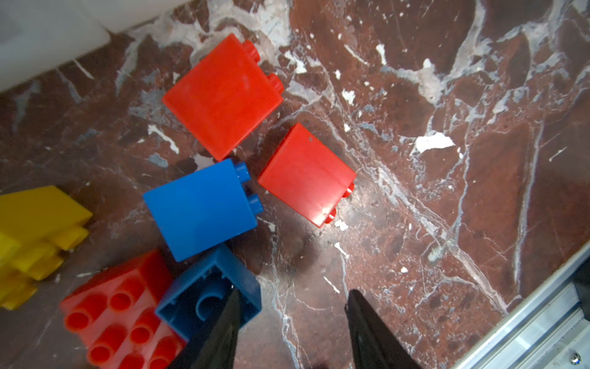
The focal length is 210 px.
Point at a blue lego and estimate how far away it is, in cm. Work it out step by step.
Position in the image: (203, 210)
Opposite edges: (159, 228), (244, 190)
Apparent size = √((244 − 159)² + (228 − 190)²) = 93 px
Real size ≈ 3.8 cm
Distance from the camera = focal length × real size / apparent size = 210 × 3.8 / 93 = 8.6 cm
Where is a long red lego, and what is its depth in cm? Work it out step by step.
Position in the image: (306, 176)
Opposite edges: (275, 151), (341, 198)
Apparent size = √((341 − 275)² + (198 − 151)²) = 81 px
Real size ≈ 3.8 cm
Distance from the camera = focal length × real size / apparent size = 210 × 3.8 / 81 = 9.9 cm
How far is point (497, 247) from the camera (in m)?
0.150
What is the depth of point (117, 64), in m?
0.090
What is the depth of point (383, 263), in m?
0.133
